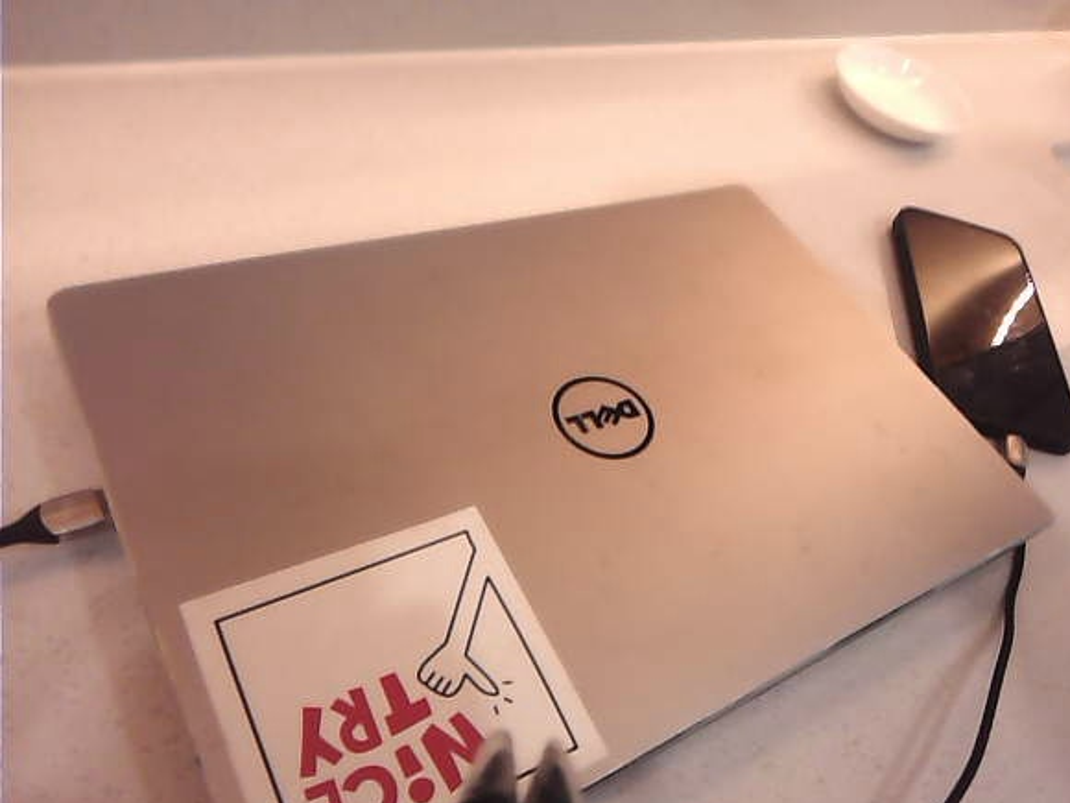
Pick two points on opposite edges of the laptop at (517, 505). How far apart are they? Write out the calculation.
Real size ≈ 32.4 cm
Endpoints: (135, 564), (978, 436)
Size in the image = √((978 − 135)² + (564 − 436)²) = 853 px
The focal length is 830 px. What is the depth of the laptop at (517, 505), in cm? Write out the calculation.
Depth = focal length × real size / size in the image = 830 × 32.4 / 853 = 31.5 cm
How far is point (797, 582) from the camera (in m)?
0.295
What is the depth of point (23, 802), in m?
0.214
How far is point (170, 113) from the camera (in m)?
0.387
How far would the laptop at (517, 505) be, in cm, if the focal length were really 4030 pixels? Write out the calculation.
Depth = focal length × real size / size in the image = 4030 × 32.4 / 853 = 153.1 cm
